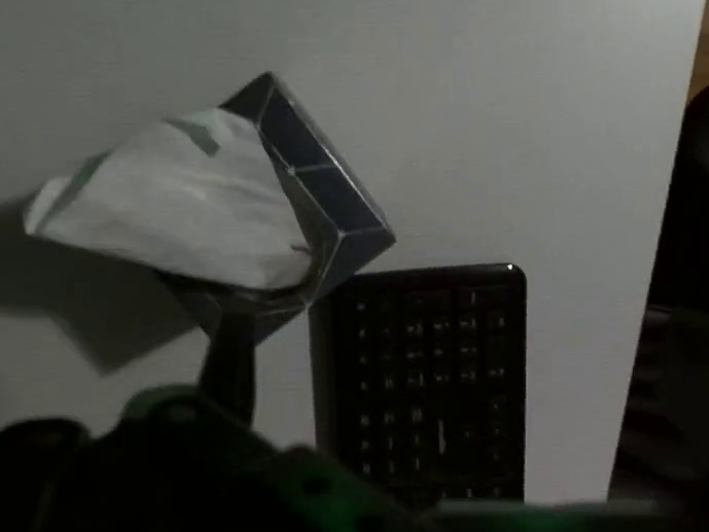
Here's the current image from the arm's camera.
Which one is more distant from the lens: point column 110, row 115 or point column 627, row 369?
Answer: Point column 627, row 369
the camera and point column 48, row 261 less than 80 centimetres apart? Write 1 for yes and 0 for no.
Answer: 1
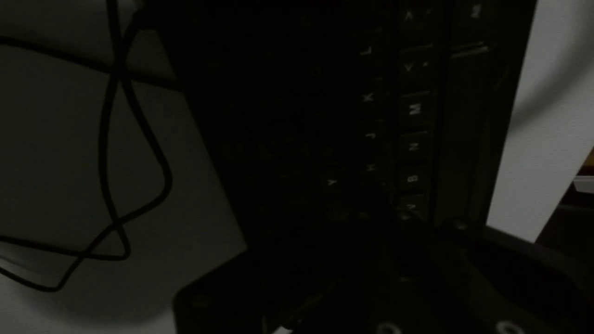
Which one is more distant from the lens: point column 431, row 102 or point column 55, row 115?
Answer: Point column 55, row 115
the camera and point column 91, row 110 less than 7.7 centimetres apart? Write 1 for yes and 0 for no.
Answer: 0
